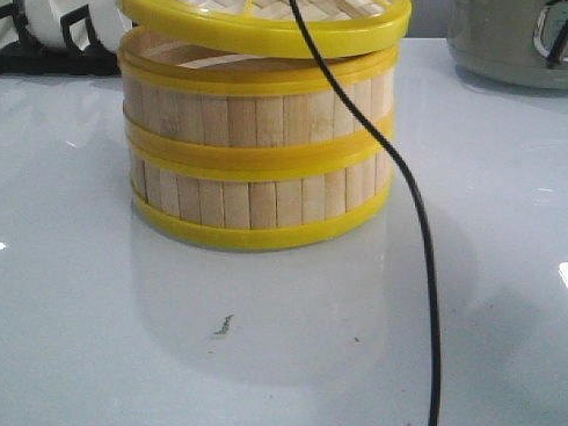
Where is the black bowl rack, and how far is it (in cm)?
(5, 47), 84.6 cm
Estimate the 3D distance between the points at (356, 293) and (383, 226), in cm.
8.1
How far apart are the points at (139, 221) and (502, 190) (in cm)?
30.1
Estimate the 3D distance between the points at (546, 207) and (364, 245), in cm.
16.0
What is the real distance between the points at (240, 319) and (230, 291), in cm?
2.7
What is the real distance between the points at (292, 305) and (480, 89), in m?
0.474
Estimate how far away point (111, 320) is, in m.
0.343
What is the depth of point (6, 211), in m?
0.456
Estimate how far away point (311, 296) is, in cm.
36.2
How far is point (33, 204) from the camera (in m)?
0.468
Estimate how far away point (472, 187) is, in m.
0.491
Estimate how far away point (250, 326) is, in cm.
33.8
